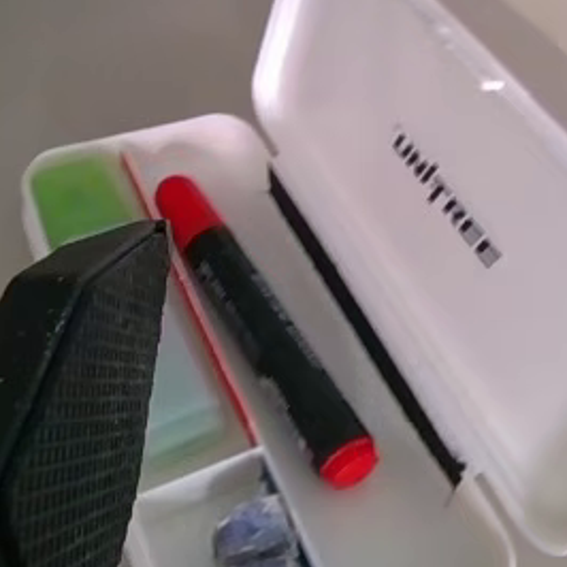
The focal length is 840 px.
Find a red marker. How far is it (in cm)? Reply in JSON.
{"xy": [342, 450], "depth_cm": 22.3}
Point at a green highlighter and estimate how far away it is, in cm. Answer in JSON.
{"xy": [82, 195], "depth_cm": 29.1}
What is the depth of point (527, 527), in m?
0.21
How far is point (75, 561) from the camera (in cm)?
6.9
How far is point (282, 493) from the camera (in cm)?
22.8
